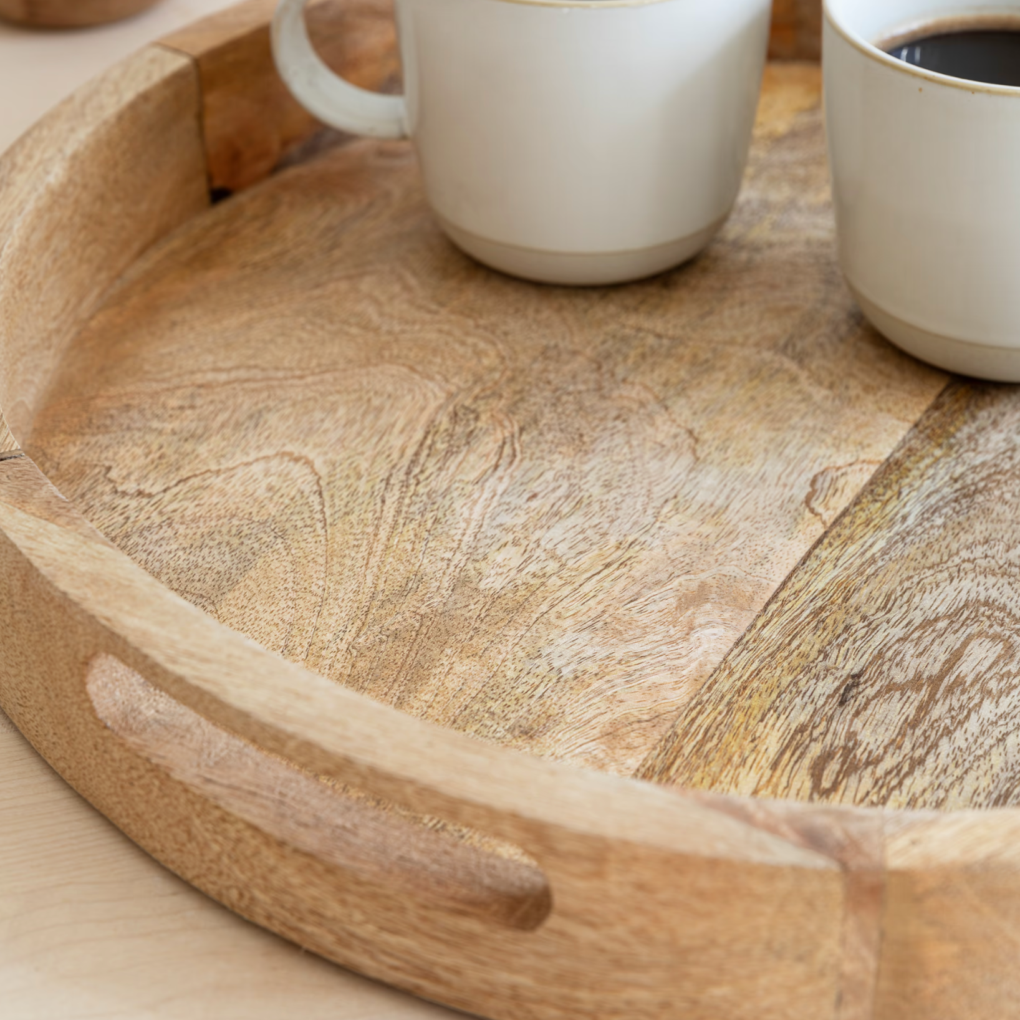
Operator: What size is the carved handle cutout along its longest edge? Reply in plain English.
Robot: 9.5 cm.
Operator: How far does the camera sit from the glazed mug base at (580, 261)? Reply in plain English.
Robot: The glazed mug base at (580, 261) sits about 53.2 cm away.
